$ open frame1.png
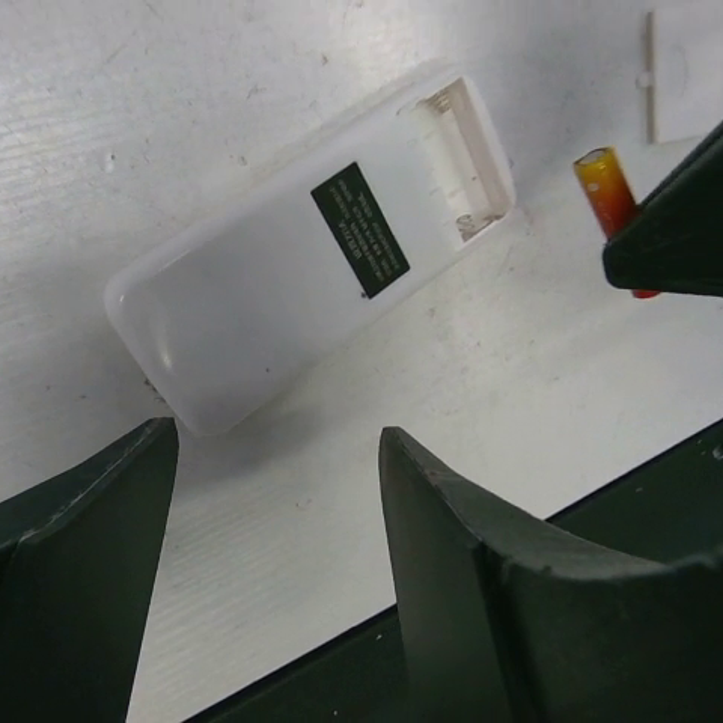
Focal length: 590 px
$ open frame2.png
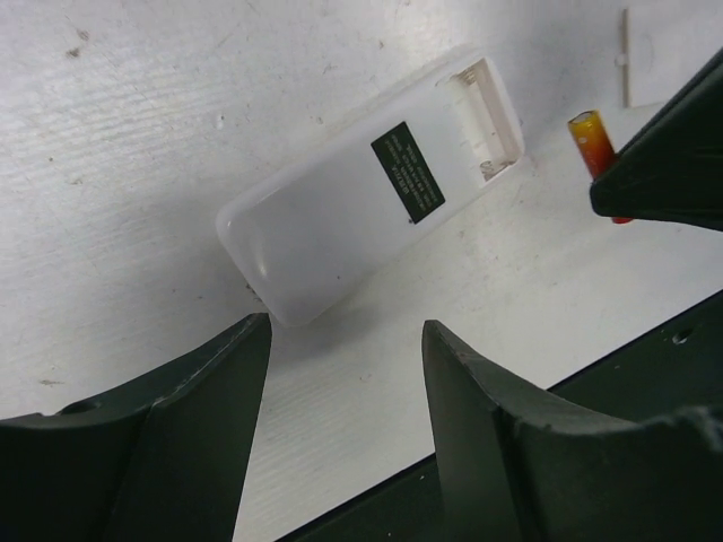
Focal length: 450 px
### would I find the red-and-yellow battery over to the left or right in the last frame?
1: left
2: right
2

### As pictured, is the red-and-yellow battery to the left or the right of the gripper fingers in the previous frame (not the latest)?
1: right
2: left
1

